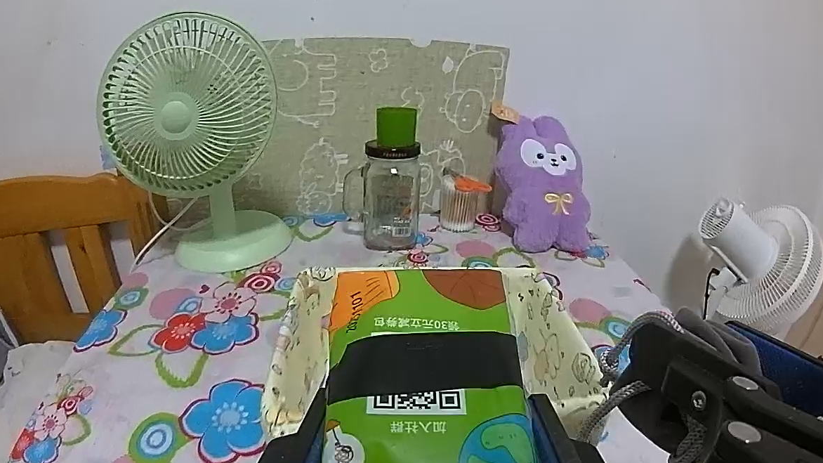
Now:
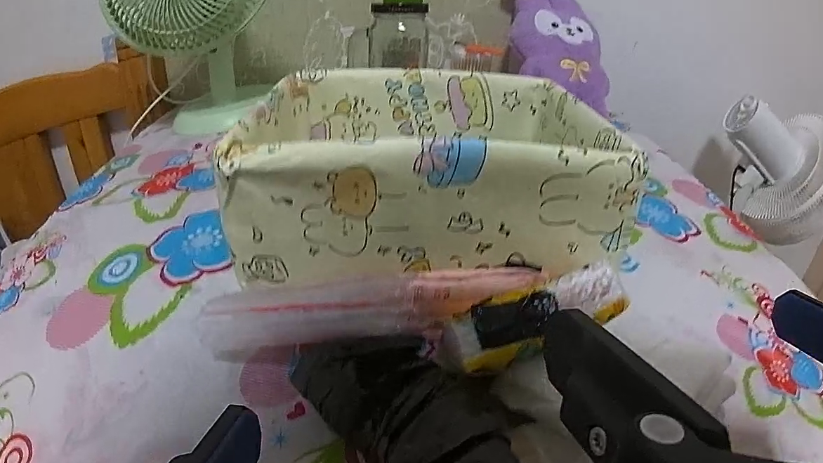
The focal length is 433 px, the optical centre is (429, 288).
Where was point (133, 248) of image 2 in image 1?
[165, 417]
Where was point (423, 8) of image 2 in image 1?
[415, 151]
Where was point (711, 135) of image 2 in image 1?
[687, 235]
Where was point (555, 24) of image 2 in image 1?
[541, 154]
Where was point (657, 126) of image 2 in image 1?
[636, 233]
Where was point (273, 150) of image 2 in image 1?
hidden
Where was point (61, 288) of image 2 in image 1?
[101, 450]
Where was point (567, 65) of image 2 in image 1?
[551, 199]
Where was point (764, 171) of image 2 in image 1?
[737, 271]
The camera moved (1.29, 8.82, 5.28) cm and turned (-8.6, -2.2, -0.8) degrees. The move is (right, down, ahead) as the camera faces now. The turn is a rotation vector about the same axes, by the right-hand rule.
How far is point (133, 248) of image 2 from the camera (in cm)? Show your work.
Match in image 1: (165, 417)
Lens distortion: too large to triangulate
Estimated depth ~ 27.0 cm
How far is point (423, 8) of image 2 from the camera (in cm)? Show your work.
Match in image 1: (415, 151)
Lens distortion: too large to triangulate
Estimated depth ~ 44.7 cm
